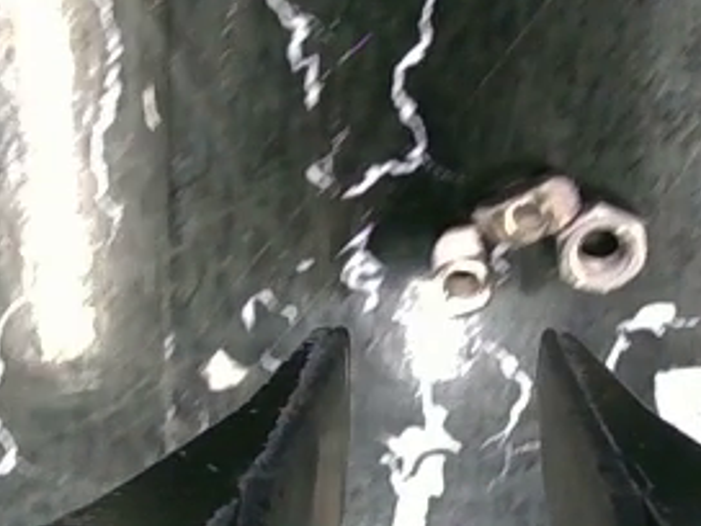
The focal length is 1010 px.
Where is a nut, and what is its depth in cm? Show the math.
Location: (606, 241)
Edges: (557, 248), (645, 248)
Apparent size = 645 - 557 = 88 px
True size: about 1.4 cm
Distance from the camera = focal length * true size / apparent size = 1010 * 1.4 / 88 = 16.1 cm
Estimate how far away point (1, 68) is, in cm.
14.5
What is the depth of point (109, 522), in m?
0.081
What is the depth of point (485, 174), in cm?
15.6
